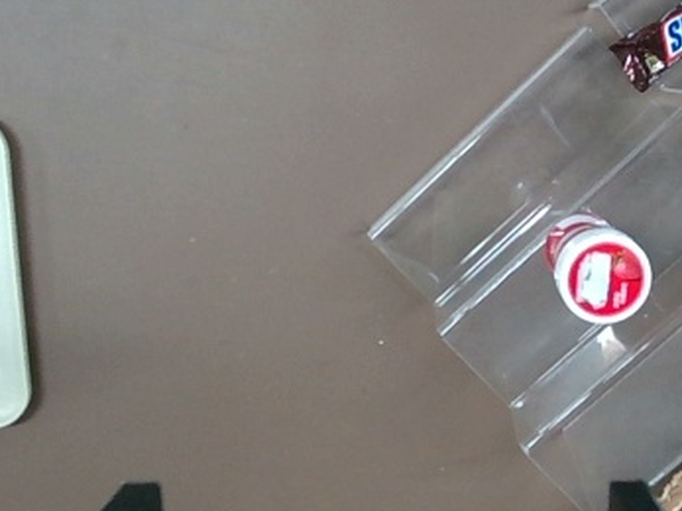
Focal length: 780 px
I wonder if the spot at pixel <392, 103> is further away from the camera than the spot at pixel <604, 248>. yes
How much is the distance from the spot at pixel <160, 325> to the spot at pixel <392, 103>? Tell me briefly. Looks like 26.0 cm.
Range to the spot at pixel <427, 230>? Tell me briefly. Its depth is about 61.0 cm.
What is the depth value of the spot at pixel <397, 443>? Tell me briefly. Maybe 65.3 cm.
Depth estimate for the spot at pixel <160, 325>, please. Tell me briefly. The camera is 66.0 cm from the spot at pixel <160, 325>.
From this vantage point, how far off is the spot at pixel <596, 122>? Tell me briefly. It's 57.6 cm away.
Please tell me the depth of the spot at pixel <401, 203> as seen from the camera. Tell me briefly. 60.7 cm or so.
